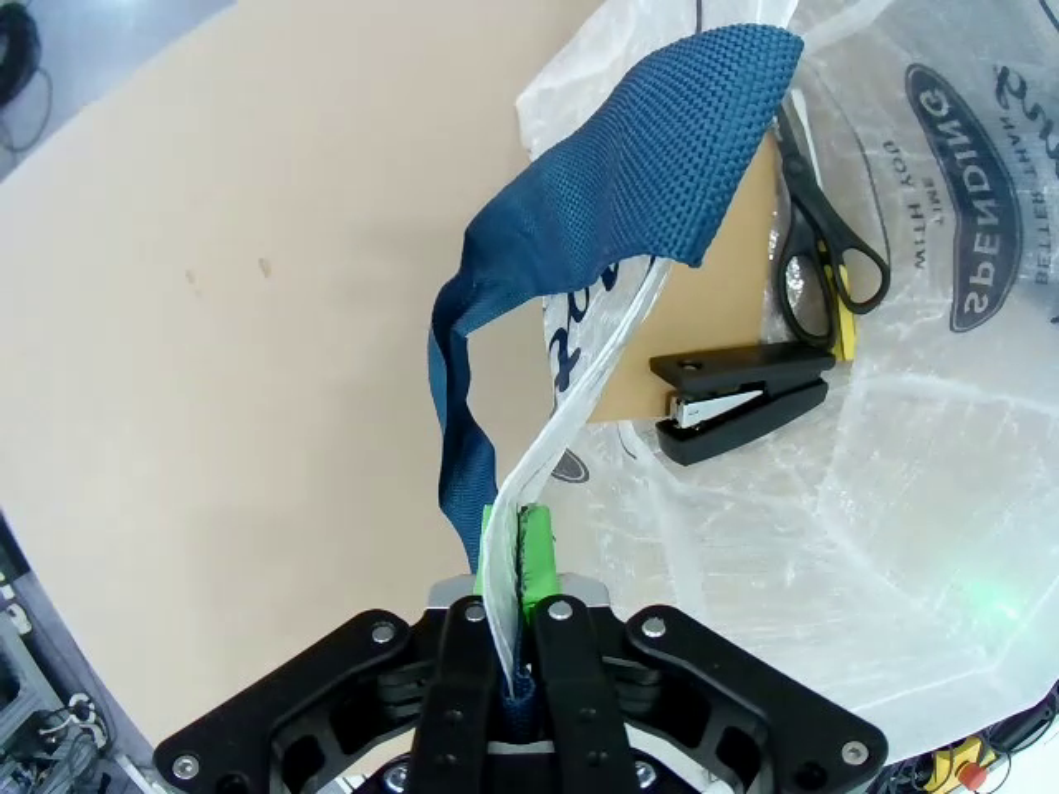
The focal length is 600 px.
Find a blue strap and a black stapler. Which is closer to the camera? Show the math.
Blue strap: at (631, 164), depth: about 10.7 cm
Black stapler: at (737, 392), depth: about 31.8 cm
Depths: 10.7 < 31.8
Closer: blue strap
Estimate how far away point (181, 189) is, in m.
0.341
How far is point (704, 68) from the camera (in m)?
0.093
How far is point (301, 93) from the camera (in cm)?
32.8
